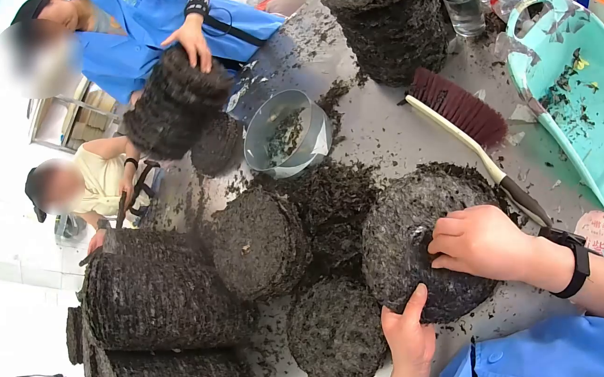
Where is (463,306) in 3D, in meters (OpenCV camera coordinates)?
(0.209, 0.151, 0.312)

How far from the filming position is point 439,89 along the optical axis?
468mm

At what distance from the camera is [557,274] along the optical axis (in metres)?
0.21

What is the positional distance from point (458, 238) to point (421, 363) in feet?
0.54

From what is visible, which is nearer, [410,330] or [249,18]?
[410,330]

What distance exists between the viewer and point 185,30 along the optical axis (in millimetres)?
646

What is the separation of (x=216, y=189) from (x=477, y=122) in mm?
750

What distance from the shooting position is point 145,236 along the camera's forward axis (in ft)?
2.29

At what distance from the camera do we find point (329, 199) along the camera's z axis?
560 mm

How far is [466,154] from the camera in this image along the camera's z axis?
45.0cm

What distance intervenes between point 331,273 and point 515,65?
1.604ft

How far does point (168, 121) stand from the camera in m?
0.66

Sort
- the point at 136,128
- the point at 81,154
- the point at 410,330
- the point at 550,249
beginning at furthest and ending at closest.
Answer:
the point at 81,154, the point at 136,128, the point at 410,330, the point at 550,249

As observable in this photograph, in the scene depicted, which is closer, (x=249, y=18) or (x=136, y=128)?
(x=136, y=128)

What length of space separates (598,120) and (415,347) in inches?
19.46

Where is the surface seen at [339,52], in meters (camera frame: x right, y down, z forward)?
(0.091, -0.376, 0.732)

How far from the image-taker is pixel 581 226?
0.29m

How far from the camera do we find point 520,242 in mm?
236

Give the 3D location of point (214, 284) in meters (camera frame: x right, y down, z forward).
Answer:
(-0.203, 0.211, 0.610)

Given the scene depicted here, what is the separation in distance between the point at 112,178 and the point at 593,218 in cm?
157.2

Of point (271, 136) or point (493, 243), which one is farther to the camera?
point (271, 136)

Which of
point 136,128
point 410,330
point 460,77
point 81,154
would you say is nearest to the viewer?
point 410,330

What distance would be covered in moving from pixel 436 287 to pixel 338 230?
0.26 meters
